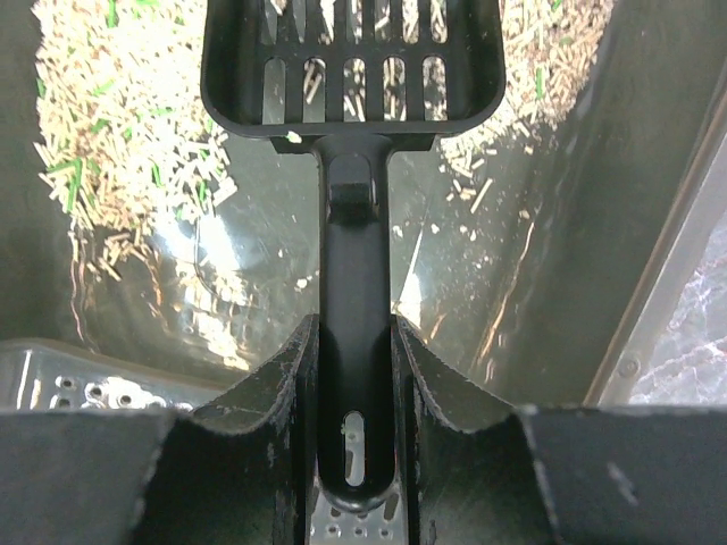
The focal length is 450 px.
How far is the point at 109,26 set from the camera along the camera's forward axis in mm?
173

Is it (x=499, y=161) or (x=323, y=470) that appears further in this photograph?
(x=499, y=161)

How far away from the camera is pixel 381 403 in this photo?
12.6 cm

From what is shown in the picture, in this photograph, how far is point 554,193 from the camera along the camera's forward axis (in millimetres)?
207

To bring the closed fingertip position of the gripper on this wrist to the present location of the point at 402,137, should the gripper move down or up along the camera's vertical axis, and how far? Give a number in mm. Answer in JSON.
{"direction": "up", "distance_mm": 63}

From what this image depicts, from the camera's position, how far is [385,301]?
13.7 centimetres

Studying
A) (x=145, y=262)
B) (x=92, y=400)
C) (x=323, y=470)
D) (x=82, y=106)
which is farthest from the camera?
(x=145, y=262)

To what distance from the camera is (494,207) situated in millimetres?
209

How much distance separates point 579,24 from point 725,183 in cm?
10.4

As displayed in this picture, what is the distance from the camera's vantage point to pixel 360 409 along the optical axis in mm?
125

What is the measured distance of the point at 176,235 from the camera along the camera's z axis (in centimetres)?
20.4

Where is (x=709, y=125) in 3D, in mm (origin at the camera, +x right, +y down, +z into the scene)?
(96, -41, 121)

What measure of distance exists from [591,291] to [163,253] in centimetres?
18.4

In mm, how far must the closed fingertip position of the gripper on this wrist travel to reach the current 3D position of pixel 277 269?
75

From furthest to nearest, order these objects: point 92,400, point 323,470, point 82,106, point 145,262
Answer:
point 145,262
point 82,106
point 92,400
point 323,470

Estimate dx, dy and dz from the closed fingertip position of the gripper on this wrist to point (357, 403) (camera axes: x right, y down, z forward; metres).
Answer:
(0.001, 0.019, -0.024)

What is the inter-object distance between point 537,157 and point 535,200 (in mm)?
20

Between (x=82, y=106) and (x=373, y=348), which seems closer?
(x=373, y=348)

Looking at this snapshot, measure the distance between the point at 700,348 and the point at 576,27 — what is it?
0.18 meters

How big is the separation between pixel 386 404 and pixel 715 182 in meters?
0.11

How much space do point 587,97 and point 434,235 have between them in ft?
0.30

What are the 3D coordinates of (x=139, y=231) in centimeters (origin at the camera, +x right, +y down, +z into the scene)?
(-10.2, -1.9, 20.2)

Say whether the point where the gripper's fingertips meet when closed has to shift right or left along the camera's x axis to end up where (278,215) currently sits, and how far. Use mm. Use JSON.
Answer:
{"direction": "left", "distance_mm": 36}

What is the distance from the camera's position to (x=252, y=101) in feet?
0.52

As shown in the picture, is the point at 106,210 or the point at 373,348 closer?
the point at 373,348

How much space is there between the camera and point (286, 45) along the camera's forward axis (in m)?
0.16

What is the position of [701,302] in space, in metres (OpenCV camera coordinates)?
(0.180, 0.016, 0.233)
